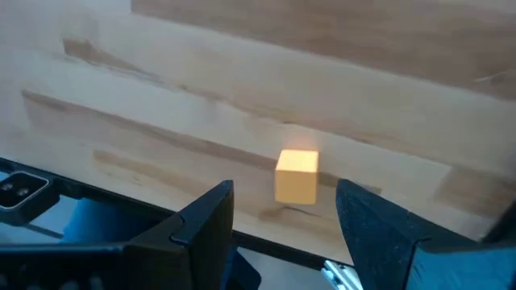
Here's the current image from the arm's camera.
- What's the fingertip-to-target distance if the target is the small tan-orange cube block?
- 9.0 centimeters
